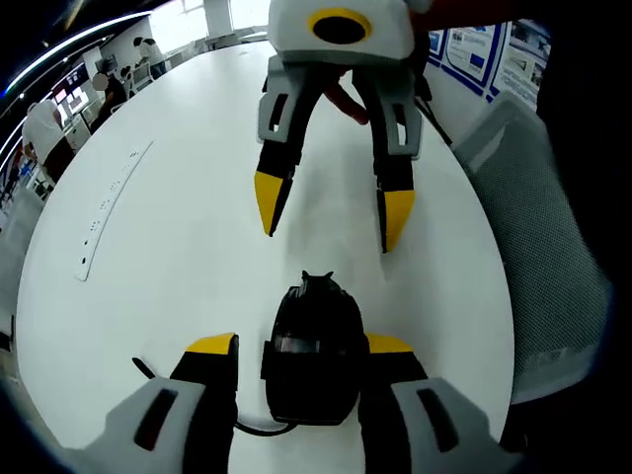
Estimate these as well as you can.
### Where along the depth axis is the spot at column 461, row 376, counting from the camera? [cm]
13.0

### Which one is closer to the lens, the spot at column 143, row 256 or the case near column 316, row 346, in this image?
case near column 316, row 346

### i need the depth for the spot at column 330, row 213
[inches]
8.5

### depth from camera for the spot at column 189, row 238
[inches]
7.8

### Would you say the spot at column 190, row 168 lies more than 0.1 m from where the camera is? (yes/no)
yes

